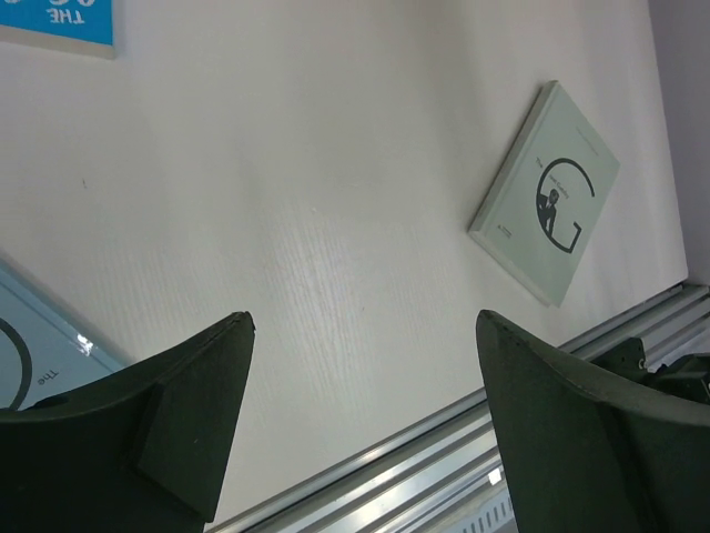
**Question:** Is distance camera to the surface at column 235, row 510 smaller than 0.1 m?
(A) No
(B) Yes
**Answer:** A

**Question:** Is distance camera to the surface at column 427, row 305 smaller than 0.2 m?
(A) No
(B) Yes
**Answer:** A

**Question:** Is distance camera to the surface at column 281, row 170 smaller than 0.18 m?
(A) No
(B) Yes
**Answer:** A

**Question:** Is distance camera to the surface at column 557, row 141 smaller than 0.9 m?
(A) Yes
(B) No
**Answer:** A

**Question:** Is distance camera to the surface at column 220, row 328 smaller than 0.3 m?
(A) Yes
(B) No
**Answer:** A

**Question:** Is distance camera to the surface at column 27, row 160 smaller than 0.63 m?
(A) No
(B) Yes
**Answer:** B

